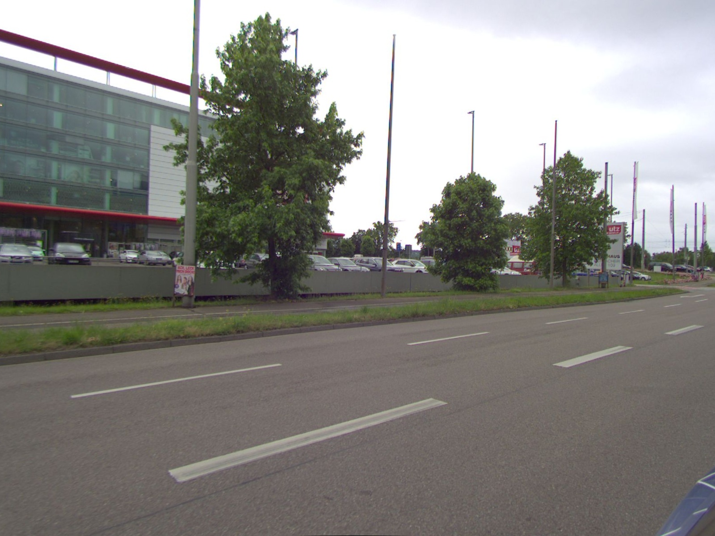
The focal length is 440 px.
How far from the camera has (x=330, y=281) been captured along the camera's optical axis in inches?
1011

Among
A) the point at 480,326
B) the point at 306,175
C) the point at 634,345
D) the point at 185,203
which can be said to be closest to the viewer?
the point at 634,345

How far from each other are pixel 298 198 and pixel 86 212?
5514 centimetres

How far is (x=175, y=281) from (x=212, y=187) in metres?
4.31

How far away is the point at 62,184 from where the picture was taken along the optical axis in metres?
61.2

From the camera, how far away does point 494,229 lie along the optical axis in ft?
79.3

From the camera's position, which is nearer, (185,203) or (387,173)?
(185,203)

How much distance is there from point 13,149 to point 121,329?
6497 cm

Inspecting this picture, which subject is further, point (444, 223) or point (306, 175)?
point (444, 223)

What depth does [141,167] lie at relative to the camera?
2669 inches

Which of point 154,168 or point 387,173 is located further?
point 154,168

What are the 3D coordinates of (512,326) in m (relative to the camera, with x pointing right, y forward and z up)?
(4.20, 12.03, -1.52)

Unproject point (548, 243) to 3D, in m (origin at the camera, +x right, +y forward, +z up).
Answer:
(14.86, 34.60, 1.82)

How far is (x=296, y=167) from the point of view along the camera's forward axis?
48.2 feet

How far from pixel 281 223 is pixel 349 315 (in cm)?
377

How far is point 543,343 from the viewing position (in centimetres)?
916

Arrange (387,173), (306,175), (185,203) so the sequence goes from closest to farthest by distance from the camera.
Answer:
1. (185,203)
2. (306,175)
3. (387,173)

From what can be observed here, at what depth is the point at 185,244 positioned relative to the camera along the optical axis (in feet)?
44.1

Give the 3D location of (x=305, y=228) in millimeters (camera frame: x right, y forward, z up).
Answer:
(-1755, 14948, 1272)

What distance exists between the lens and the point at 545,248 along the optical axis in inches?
1334

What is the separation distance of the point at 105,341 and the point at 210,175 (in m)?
9.29

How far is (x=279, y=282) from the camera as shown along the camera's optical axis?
17124 mm

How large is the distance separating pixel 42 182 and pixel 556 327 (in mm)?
68738
